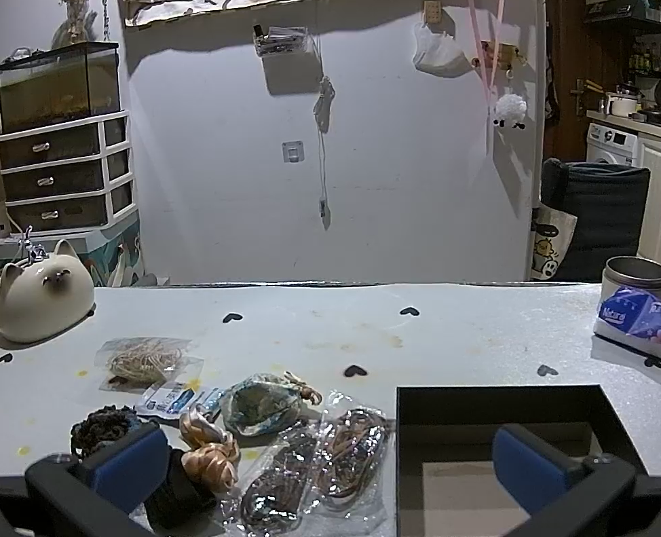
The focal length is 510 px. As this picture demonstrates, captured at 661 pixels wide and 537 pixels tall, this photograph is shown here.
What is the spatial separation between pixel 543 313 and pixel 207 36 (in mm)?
1093

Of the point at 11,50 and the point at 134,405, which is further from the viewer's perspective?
the point at 11,50

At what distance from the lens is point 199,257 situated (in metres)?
1.48

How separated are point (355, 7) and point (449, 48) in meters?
0.27

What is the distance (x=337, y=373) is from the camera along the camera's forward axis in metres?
0.59

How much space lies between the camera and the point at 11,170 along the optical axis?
1.16m

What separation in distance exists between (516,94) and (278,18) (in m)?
0.66

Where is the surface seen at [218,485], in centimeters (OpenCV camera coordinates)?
(-9.4, 17.9, 38.5)

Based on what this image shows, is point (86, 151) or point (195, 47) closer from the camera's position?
point (86, 151)

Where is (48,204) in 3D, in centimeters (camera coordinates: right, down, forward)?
(-75.0, -18.3, 119.3)

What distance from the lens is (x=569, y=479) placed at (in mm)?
84

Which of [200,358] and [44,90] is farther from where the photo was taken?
[44,90]

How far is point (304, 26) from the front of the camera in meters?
1.22

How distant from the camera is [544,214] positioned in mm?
1428

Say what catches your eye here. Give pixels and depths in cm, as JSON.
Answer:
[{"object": "black box", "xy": [501, 411], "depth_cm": 44.0}]

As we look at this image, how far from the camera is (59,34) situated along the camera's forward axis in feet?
4.04

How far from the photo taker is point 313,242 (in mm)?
1444
